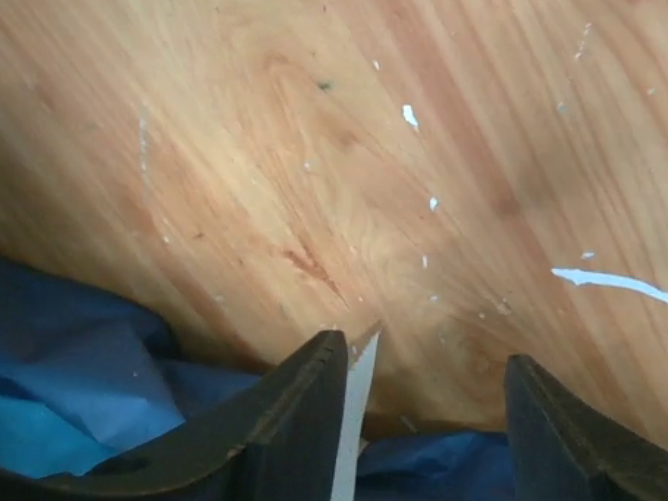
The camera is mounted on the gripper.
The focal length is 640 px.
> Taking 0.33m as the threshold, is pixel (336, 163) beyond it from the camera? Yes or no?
No.
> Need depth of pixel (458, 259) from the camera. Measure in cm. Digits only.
18.8
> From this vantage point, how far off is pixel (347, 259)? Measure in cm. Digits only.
21.0
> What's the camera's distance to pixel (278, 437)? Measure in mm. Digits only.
97
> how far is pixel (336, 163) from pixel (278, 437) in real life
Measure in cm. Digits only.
10.9
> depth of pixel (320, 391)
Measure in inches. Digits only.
5.2
